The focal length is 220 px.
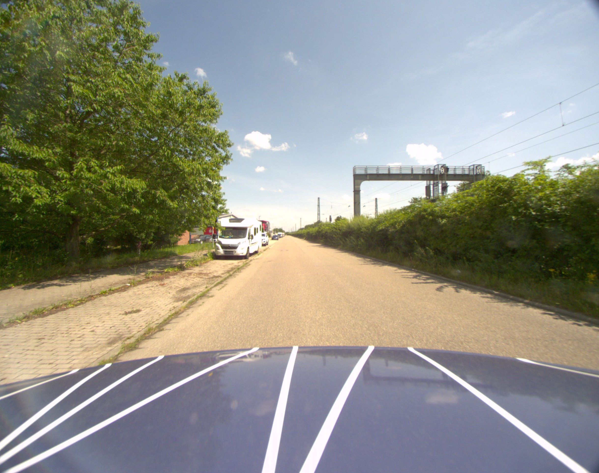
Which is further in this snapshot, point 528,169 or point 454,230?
point 454,230

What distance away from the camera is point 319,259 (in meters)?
14.1

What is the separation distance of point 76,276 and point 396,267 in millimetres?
12549

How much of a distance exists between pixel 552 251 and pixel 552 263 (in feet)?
1.43

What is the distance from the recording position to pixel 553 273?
5526 mm

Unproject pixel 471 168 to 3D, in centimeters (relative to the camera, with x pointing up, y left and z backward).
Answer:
(820, -2062, -2716)

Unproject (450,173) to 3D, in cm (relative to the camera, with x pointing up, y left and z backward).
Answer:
(773, -1833, -2747)

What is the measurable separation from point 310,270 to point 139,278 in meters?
6.66

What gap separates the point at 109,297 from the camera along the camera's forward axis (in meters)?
5.86

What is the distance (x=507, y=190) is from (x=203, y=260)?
13130 mm

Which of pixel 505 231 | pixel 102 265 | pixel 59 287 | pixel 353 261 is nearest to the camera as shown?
pixel 505 231

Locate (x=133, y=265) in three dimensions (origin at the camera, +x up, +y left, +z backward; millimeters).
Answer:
(-1416, 8230, -10980)

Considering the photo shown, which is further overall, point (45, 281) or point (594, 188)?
point (45, 281)

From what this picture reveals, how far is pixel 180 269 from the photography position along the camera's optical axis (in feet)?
32.0

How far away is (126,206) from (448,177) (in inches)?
1248

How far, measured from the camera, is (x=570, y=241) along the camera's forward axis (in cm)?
475

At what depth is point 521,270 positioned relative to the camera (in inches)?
226

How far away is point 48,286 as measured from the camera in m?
6.69

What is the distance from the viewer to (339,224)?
24.9 metres

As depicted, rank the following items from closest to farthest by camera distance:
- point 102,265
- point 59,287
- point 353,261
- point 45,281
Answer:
point 59,287 < point 45,281 < point 102,265 < point 353,261

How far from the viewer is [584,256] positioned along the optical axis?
4.52 meters

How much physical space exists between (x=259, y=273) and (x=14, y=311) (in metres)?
6.65

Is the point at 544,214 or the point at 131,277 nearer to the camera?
the point at 544,214
